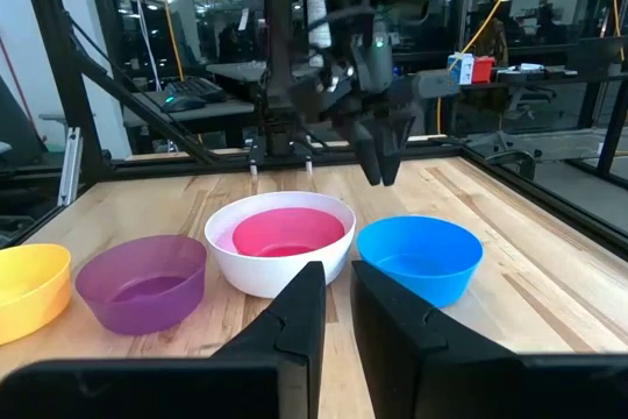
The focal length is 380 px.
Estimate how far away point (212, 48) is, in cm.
334.8
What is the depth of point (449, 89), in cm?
32.6
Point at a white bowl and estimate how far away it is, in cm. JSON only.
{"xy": [275, 274], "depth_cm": 33.2}
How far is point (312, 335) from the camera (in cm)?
6.4
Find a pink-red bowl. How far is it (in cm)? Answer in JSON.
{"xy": [288, 231], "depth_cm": 46.0}
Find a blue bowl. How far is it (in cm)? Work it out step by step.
Position in the image: (419, 256)
Endpoints: (378, 220), (470, 281)
Span in the image = √((470 − 378)² + (281 − 220)²) = 110 px
Real span ≈ 11.4 cm
Distance from the camera = focal length × real span ÷ span in the image = 380 × 11.4 ÷ 110 = 39.4 cm
